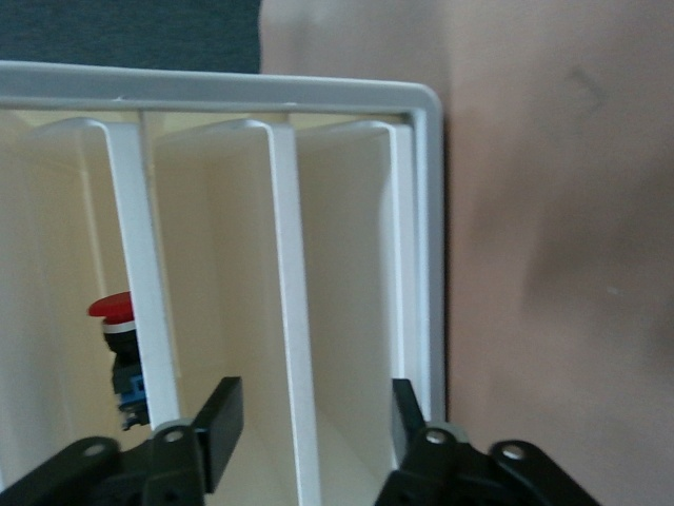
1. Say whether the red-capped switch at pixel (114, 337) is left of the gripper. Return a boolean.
true
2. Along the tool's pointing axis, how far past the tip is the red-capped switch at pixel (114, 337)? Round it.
0.07 m
